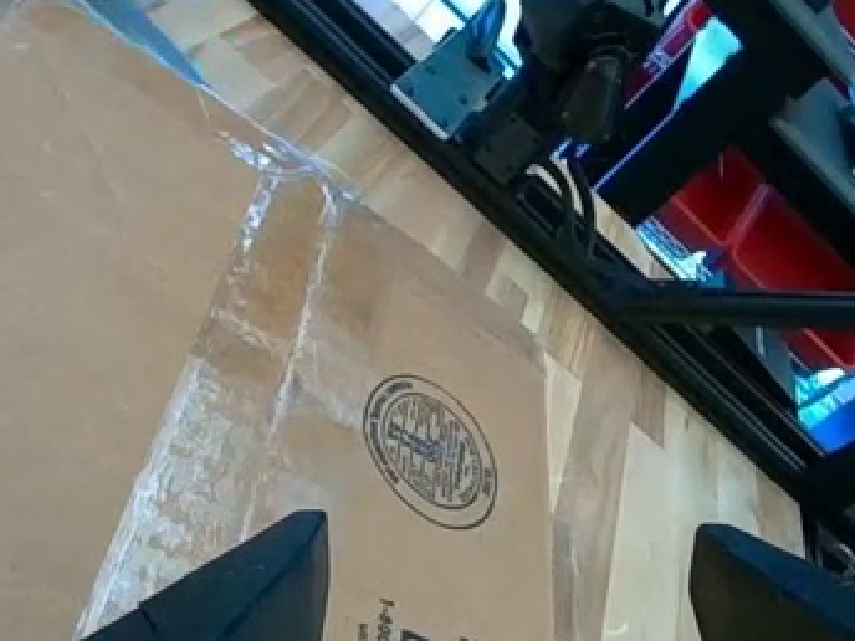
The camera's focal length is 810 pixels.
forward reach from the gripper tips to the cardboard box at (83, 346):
8.6 cm
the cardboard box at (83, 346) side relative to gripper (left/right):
left
